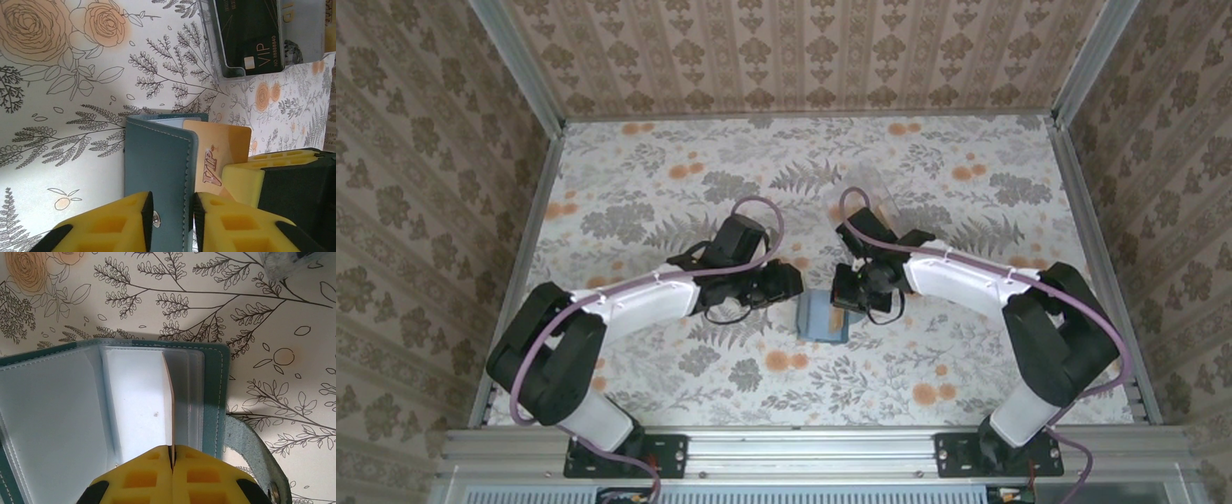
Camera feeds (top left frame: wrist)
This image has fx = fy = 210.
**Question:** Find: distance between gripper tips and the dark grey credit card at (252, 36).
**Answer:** 6.0 inches

